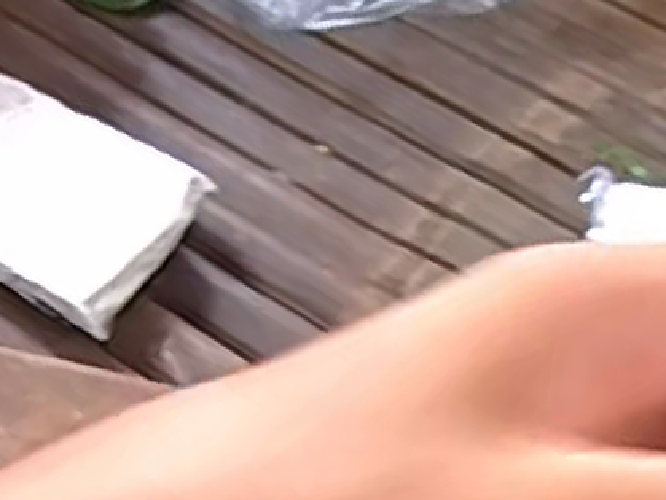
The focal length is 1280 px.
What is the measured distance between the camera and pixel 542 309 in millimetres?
183

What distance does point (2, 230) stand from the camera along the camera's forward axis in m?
0.498

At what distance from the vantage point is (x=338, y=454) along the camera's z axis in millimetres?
170

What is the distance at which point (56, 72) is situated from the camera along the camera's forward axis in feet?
1.966

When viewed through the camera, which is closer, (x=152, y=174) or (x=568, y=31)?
(x=152, y=174)

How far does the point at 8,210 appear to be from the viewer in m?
0.502

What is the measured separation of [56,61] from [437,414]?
0.464 meters

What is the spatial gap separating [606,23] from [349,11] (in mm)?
130

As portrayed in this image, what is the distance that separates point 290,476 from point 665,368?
61 millimetres

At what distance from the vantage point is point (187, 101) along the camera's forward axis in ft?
1.964

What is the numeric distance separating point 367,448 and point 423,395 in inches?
0.44

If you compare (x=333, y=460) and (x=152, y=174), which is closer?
(x=333, y=460)

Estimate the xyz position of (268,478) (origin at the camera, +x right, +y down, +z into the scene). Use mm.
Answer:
(-9, 30, 169)

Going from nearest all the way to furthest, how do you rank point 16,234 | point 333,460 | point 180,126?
point 333,460
point 16,234
point 180,126

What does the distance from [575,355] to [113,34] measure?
467mm

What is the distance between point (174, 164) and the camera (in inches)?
20.27

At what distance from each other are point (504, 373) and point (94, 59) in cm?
46.1

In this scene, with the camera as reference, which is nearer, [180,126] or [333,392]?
[333,392]

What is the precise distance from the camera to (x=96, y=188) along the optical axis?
1.681 ft

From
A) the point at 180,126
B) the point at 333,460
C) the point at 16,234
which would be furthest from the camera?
the point at 180,126

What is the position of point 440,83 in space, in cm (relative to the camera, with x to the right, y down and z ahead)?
(5.0, -7.7, 60.2)

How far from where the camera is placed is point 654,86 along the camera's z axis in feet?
2.008

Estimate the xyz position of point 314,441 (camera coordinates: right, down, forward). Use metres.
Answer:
(-0.002, 0.026, 0.172)
